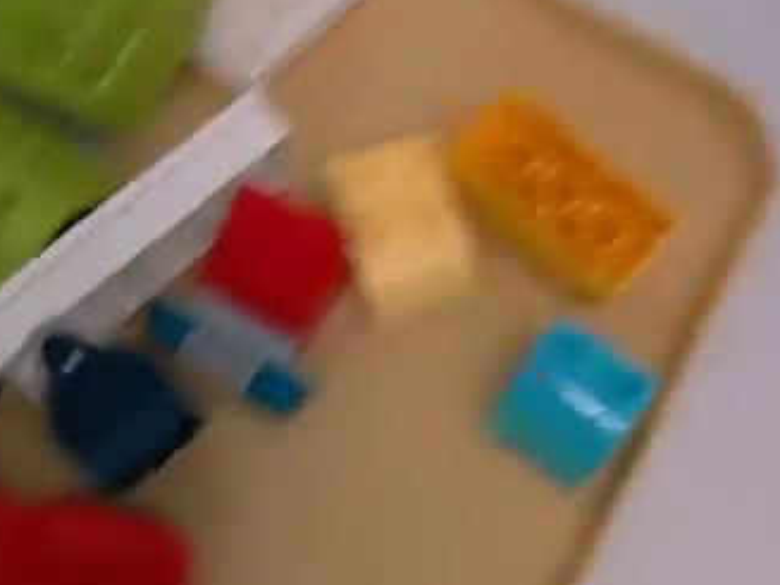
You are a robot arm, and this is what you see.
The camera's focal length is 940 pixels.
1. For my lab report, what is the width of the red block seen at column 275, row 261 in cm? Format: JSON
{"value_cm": 3.5}
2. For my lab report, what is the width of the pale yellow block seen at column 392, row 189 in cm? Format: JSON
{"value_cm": 3.3}
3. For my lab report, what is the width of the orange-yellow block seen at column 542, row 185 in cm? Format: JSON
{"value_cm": 3.4}
